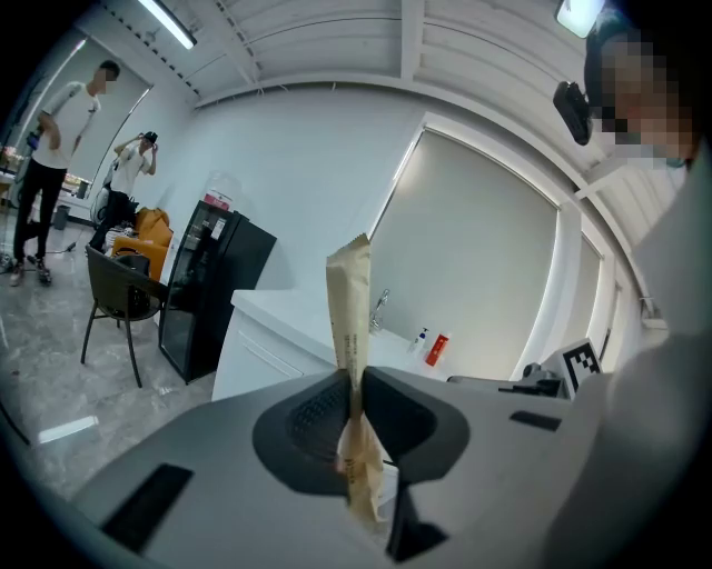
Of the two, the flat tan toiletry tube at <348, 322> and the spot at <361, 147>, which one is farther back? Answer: the spot at <361, 147>
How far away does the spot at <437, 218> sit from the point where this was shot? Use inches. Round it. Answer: 45 in
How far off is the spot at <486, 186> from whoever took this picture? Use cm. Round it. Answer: 114 cm
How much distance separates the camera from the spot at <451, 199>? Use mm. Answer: 1153 mm
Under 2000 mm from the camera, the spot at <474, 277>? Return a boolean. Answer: true
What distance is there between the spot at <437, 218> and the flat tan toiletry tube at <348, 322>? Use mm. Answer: 1325 mm
